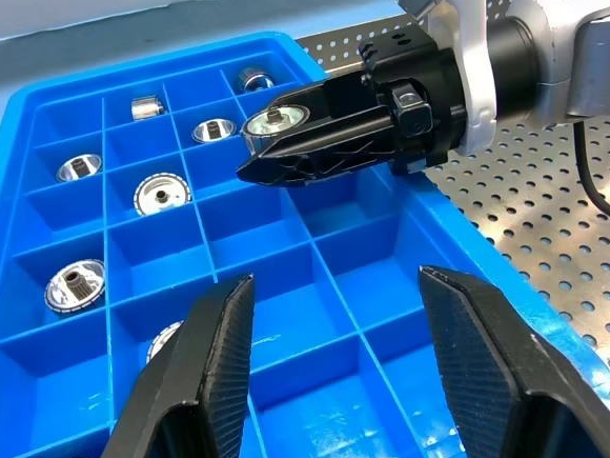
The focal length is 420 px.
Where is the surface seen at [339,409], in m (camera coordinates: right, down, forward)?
(0.015, 0.079, 0.179)

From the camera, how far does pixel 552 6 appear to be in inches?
6.47

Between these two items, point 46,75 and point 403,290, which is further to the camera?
point 46,75

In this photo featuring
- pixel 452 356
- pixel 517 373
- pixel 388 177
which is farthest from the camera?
pixel 388 177

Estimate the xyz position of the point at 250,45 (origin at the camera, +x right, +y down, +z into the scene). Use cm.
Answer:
(-4.5, -15.2, 33.8)

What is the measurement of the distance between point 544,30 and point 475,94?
0.039m

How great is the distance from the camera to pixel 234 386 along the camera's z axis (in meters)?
0.077

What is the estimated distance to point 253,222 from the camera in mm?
250

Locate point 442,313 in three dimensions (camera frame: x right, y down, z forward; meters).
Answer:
(0.030, 0.018, 0.090)

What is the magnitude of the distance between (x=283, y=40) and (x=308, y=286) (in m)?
0.211

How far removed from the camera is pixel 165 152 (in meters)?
0.288

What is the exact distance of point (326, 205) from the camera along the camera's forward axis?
261 mm

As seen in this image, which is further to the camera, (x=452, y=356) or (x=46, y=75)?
(x=46, y=75)

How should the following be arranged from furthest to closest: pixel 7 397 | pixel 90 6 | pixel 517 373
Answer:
pixel 90 6
pixel 7 397
pixel 517 373

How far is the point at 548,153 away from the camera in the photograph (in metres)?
0.327

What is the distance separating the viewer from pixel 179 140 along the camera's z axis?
0.286 m

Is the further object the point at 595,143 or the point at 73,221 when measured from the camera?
the point at 595,143

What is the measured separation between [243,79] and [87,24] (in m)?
0.330

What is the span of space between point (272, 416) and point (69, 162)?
20.8cm

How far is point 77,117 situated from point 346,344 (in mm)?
261

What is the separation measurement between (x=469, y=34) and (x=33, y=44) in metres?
0.534

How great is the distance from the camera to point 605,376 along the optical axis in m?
0.131

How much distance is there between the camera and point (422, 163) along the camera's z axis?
19.1cm
